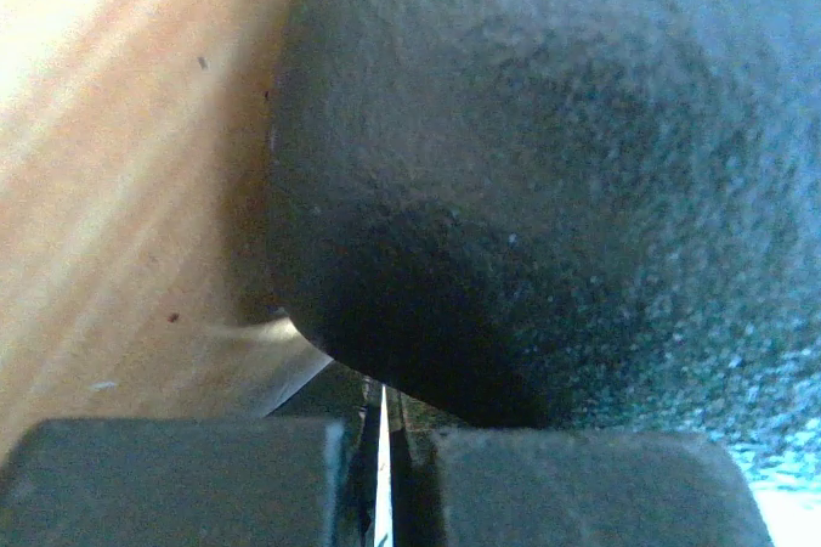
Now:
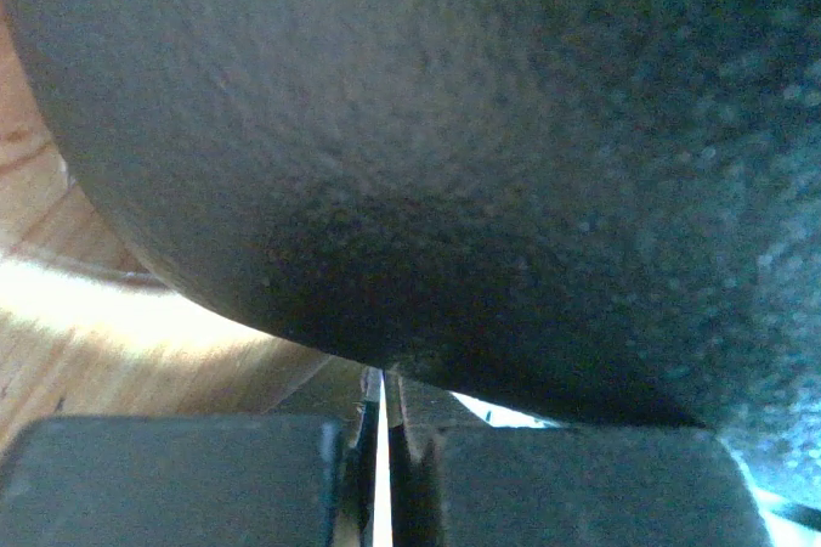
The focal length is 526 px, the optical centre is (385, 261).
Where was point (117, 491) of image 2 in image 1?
on the gripper
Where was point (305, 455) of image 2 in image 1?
on the gripper
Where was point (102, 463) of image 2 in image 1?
on the gripper
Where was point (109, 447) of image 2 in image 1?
on the gripper
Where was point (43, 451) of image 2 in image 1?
on the gripper
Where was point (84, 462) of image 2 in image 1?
on the gripper
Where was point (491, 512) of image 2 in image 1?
on the gripper
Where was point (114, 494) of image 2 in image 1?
on the gripper
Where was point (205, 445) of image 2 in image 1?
on the gripper
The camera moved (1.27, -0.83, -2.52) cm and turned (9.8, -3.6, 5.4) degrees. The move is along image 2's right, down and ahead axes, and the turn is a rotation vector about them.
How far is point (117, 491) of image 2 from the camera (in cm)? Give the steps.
Match in image 1: it moves with the camera, so can't triangulate
Depth by eye ~ 3.1 cm
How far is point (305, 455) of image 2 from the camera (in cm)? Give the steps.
Match in image 1: it moves with the camera, so can't triangulate
Depth by eye ~ 3.5 cm
